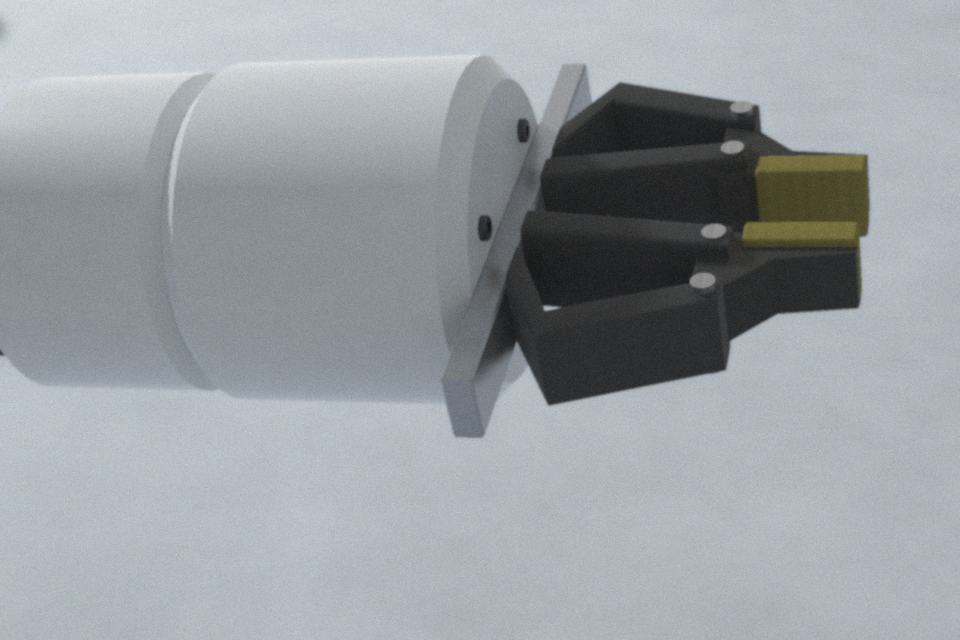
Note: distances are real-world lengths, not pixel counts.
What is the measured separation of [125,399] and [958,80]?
0.429m

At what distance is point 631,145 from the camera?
367 mm

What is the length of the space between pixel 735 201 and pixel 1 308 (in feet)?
0.486

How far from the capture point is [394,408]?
579 mm

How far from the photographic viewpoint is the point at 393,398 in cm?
34.3

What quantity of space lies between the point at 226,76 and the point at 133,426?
0.247 metres

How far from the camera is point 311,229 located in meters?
0.320

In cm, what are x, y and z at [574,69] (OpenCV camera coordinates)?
(2.1, -5.5, 37.9)

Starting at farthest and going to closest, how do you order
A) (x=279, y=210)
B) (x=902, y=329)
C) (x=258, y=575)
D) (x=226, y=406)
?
(x=902, y=329), (x=226, y=406), (x=258, y=575), (x=279, y=210)

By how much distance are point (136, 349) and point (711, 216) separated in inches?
4.64

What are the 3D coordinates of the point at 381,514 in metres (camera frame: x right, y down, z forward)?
(-0.030, 0.060, 0.533)

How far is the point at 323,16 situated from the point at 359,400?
529 millimetres

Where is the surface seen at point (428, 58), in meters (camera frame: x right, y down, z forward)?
(-0.010, -0.052, 0.341)

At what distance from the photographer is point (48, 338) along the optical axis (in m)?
0.348

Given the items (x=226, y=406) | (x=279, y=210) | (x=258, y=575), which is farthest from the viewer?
(x=226, y=406)

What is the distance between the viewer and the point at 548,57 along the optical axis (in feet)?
2.665

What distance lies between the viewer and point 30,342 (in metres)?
0.350

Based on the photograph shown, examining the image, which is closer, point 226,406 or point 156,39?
point 226,406

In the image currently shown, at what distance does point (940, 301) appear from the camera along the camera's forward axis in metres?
0.641

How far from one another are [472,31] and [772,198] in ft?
1.695

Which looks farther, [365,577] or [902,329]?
[902,329]

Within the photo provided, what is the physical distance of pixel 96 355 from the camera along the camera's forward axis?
0.349 m
